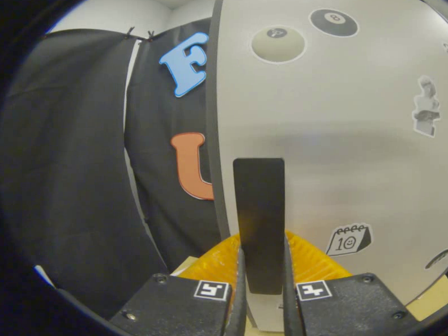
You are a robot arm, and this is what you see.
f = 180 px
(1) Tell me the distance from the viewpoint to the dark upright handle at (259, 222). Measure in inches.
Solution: 4.4 inches.
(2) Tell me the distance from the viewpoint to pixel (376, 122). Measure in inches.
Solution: 4.5 inches.
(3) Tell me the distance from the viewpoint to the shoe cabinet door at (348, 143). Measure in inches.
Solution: 5.1 inches.
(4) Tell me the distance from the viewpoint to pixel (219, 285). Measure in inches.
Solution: 2.6 inches.
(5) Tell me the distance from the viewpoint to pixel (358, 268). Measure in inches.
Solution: 5.5 inches.
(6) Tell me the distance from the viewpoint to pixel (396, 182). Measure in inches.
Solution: 4.5 inches.
